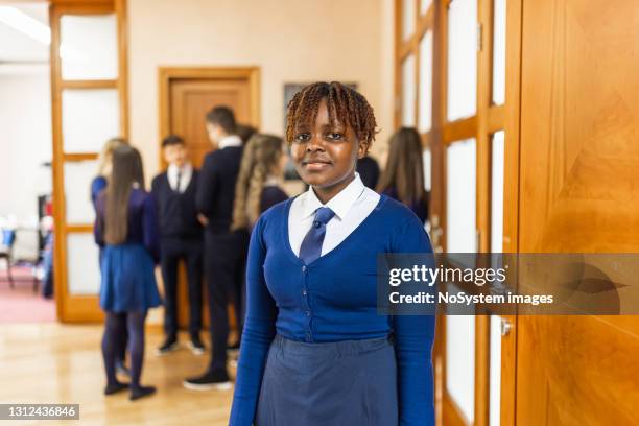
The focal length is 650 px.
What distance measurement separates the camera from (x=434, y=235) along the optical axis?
10.4 feet

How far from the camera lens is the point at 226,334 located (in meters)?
3.85

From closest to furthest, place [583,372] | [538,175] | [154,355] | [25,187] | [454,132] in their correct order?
1. [583,372]
2. [538,175]
3. [454,132]
4. [154,355]
5. [25,187]

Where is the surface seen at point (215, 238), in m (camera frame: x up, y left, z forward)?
(-0.15, 0.61, 3.78)

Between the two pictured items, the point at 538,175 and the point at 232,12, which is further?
the point at 232,12

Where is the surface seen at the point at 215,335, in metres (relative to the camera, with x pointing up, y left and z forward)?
(-0.73, 0.62, 3.83)

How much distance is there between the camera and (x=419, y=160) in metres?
3.09

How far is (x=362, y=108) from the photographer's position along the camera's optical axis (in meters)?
1.28

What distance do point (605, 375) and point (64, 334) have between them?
482 cm

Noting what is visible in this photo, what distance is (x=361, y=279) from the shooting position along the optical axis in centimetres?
122

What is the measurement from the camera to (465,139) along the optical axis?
258 centimetres

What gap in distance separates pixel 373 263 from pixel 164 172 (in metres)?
3.74

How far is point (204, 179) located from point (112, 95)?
2094 mm

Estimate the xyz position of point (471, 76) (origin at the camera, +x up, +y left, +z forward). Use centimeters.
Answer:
(53, -59, 250)

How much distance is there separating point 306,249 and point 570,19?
0.68m

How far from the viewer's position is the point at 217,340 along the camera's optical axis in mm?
3832

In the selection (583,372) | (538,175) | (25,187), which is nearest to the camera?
(583,372)

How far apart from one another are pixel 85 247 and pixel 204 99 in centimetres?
162

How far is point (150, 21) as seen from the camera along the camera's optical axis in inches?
203

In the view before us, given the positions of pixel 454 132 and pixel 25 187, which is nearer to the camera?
pixel 454 132

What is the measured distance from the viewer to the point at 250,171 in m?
3.55

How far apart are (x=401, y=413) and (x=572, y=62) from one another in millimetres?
755
